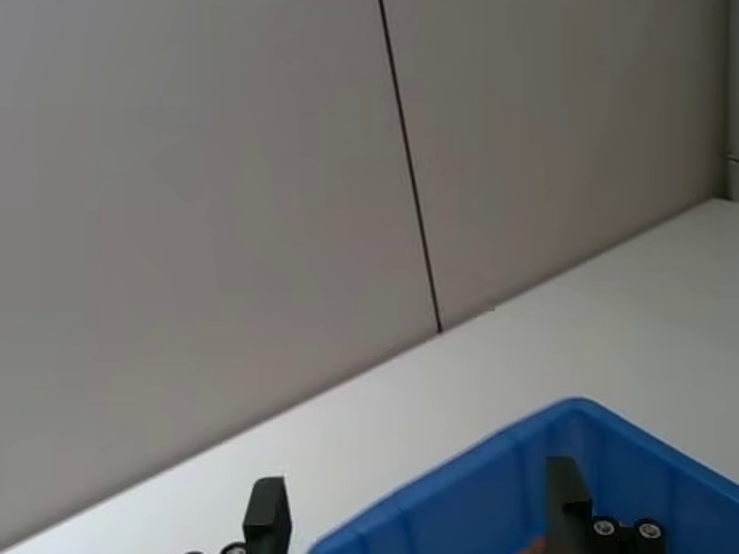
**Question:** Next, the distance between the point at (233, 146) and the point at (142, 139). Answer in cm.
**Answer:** Roughly 6.3 cm in a straight line.

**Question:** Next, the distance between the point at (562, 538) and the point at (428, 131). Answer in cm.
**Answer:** Roughly 42.8 cm in a straight line.

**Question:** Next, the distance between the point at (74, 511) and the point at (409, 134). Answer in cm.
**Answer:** Roughly 38.5 cm in a straight line.

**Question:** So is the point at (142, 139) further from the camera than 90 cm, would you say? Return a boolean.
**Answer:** false

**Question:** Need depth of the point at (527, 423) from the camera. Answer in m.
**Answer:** Close to 0.334 m.

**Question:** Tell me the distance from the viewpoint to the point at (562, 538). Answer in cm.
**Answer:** It's 15.3 cm away.

